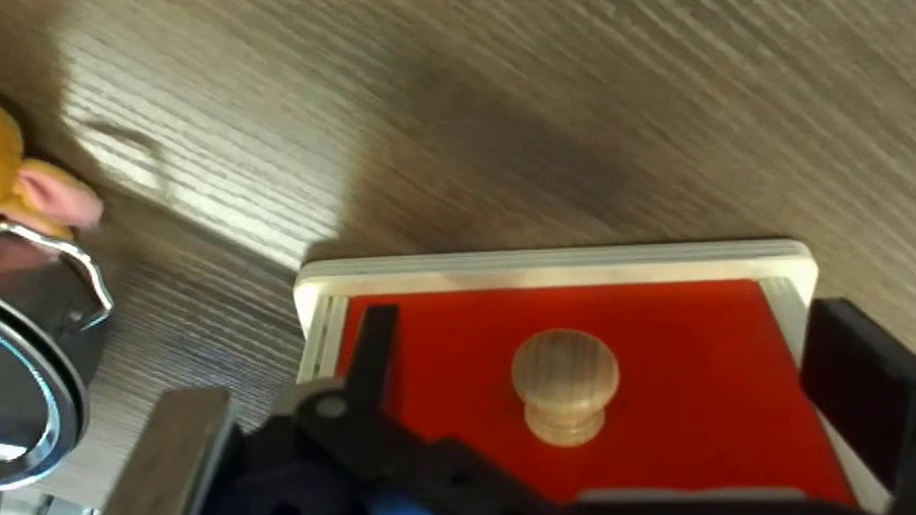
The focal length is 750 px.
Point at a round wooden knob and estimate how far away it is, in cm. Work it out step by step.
Pixel: (565, 379)
Edge pixels: (565, 329), (565, 447)
Apparent span = 447 - 329 = 118 px
Actual span ~ 2.7 cm
Depth = focal length * actual span / apparent span = 750 * 2.7 / 118 = 17.2 cm
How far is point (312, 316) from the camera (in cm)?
22.5
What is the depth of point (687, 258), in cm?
21.0
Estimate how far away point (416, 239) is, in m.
0.221
